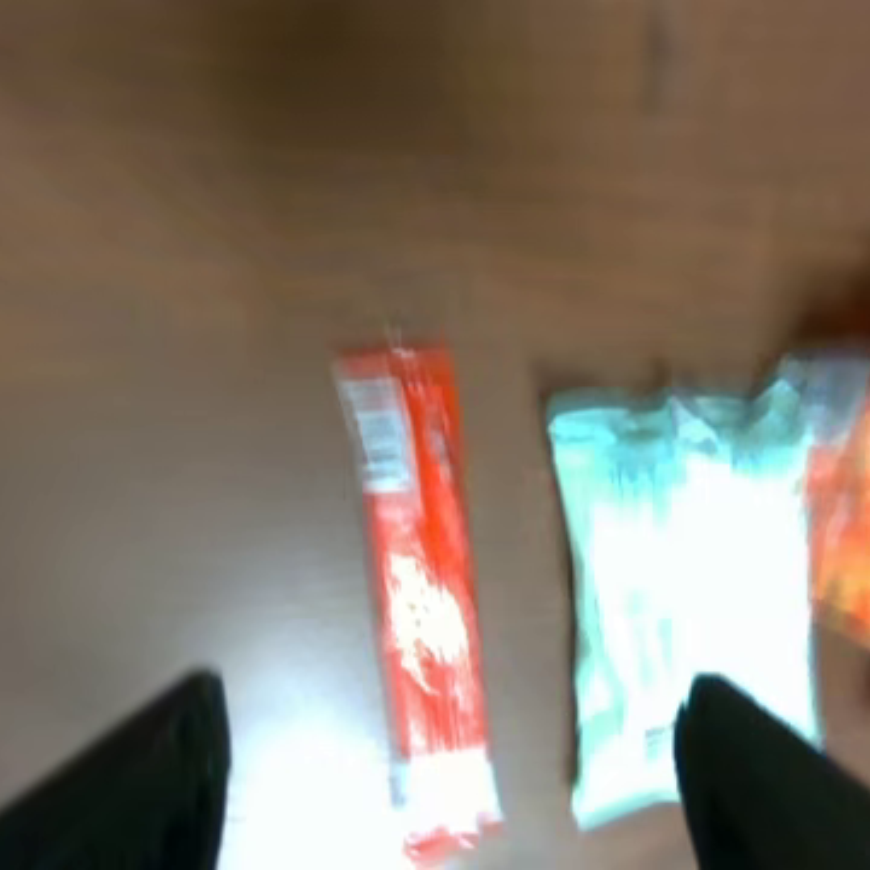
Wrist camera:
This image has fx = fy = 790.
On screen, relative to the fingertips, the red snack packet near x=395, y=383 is higher.
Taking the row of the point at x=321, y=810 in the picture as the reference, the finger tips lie above it.
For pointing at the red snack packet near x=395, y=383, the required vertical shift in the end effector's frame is down.
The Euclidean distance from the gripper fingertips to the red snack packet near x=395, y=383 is 0.156 meters.
